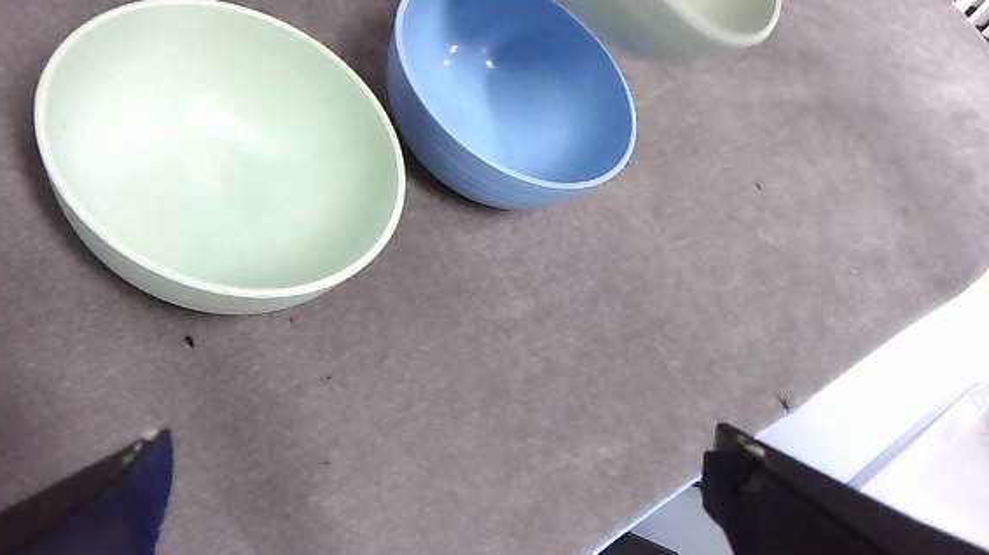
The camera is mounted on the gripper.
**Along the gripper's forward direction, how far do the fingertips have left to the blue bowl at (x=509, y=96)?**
36.4 centimeters

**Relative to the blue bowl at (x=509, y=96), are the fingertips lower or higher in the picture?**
Lower

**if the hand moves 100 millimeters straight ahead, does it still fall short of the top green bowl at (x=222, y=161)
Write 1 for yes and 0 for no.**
1

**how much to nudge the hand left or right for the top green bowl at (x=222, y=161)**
10.0 centimeters left

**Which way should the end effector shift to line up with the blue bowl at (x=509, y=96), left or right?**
Right

